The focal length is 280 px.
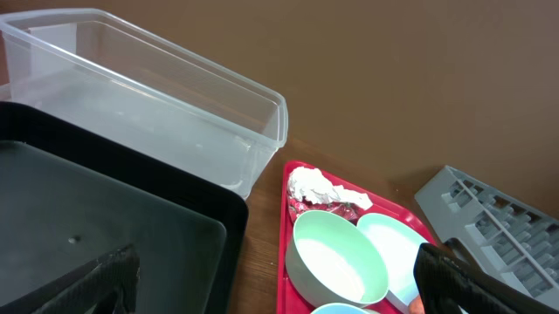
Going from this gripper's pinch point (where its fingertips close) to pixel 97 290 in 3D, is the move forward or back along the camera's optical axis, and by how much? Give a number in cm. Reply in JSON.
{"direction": "back", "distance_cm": 2.1}

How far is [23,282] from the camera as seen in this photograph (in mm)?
199

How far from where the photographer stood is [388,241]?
45.1 centimetres

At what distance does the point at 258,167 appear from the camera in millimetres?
352

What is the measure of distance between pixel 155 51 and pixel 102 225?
296 millimetres

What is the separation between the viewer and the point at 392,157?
25.70 inches

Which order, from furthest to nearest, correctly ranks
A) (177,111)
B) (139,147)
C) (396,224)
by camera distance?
1. (396,224)
2. (139,147)
3. (177,111)

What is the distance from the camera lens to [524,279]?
40.9 cm

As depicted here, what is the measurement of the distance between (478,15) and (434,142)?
256mm

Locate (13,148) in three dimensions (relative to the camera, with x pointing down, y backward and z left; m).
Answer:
(-0.009, -0.282, 0.268)

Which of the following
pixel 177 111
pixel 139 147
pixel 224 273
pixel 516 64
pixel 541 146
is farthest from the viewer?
pixel 541 146

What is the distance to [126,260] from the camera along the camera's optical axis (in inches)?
3.42

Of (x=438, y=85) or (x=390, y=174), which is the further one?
(x=390, y=174)

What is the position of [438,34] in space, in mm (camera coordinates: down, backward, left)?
(-230, -522, -293)

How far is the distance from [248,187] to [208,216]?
0.233 ft

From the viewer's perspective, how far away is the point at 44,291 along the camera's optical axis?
63mm

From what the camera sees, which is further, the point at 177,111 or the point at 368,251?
the point at 368,251

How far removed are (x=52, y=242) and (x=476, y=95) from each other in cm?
70.9

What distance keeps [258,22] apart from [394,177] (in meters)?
0.462

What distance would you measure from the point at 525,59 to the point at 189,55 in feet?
2.035

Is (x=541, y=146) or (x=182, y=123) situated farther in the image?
(x=541, y=146)

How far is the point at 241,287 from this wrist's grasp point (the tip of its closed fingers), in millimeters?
205

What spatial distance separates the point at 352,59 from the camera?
551 mm

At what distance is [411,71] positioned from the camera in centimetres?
55.7

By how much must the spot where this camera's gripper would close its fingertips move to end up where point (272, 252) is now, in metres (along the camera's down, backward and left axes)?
(0.076, -0.234, 0.007)

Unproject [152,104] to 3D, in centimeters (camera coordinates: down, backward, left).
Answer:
(-5.7, -30.1, 13.6)

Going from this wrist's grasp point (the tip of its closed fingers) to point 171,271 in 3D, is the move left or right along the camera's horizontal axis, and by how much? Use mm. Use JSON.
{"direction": "left", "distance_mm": 97}
